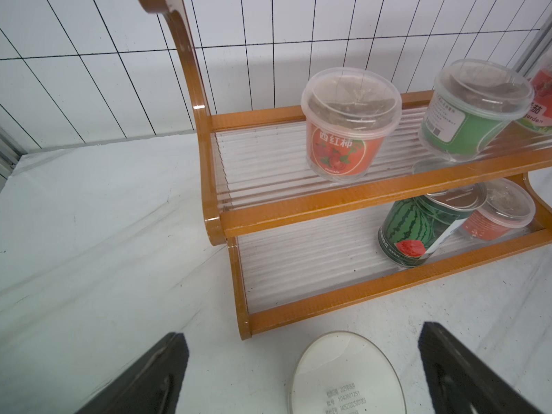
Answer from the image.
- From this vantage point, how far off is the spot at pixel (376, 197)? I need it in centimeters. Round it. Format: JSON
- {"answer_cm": 19}
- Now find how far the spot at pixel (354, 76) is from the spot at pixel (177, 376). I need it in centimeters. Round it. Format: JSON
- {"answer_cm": 22}
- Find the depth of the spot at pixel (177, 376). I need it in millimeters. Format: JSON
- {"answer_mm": 89}
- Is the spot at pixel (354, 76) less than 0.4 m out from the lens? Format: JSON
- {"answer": true}
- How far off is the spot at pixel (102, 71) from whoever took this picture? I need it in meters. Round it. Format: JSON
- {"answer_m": 0.40}
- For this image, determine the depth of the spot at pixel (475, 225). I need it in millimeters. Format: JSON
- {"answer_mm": 306}
